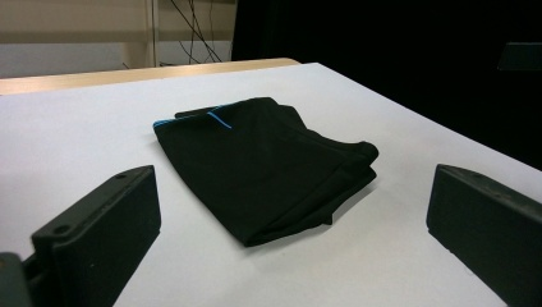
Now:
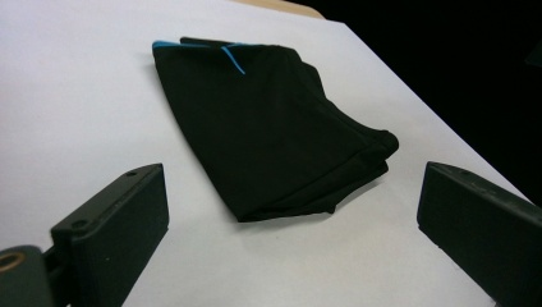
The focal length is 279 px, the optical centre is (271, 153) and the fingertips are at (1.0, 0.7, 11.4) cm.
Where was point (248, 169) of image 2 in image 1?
[246, 202]
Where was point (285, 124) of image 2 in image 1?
[273, 159]
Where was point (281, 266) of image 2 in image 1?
[291, 277]
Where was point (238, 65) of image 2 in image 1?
[224, 123]
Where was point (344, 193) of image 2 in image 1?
[336, 204]
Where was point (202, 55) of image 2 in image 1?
[193, 123]
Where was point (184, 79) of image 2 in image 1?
[182, 145]
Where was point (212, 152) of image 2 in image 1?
[215, 197]
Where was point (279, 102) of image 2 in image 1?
[264, 143]
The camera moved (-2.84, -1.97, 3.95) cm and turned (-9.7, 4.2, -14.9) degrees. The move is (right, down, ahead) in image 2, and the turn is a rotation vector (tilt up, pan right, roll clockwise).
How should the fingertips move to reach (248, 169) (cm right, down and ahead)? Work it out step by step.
In image 1: (246, 202)
Lens distortion: small
With the camera's turn undone = (246, 202) rotated by (9.7, -4.2, 14.9) degrees = (220, 144)
Disparity in x = 220 - 248 = -28 px
Pixels from centre = 220 - 271 = -51 px
Depth = (focal length · move right - pixels from centre · move ahead) / disparity = (279 · (-2.84) - (-51) · 3.95) / (-28) = (-792.36 - (-201.45)) / (-28) = -590.91 / (-28) = 21.1 cm
Right of the camera = (x - centre x) · depth / focal length = (248 - 271) · 21.1 / 279 = -1.7 cm
Down from the camera = (y - centre y) · depth / focal length = (169 - 153) · 21.1 / 279 = 1.2 cm
Offset = (right, down, depth) - fingertips = (-1.7, 1.2, 21.1) - (1.0, 0.7, 11.4) = (-2.7, 0.5, 9.7) cm
If I closed now, would that point be between the fingertips? no
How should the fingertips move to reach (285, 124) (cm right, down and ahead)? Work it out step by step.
In image 1: (273, 159)
Lens distortion: small
With the camera's turn undone = (273, 159) rotated by (9.7, -4.2, 14.9) degrees = (257, 110)
Disparity in x = 257 - 285 = -28 px
Pixels from centre = 257 - 271 = -14 px
Depth = (focal length · move right - pixels from centre · move ahead) / disparity = (279 · (-2.84) - (-14) · 3.95) / (-28) = (-792.36 - (-55.3)) / (-28) = -737.06 / (-28) = 26.3 cm
Right of the camera = (x - centre x) · depth / focal length = (285 - 271) · 26.3 / 279 = 1.3 cm
Down from the camera = (y - centre y) · depth / focal length = (124 - 153) · 26.3 / 279 = -2.7 cm
Offset = (right, down, depth) - fingertips = (1.3, -2.7, 26.3) - (1.0, 0.7, 11.4) = (0.3, -3.4, 14.9) cm
If I closed now, would that point be between the fingertips? no
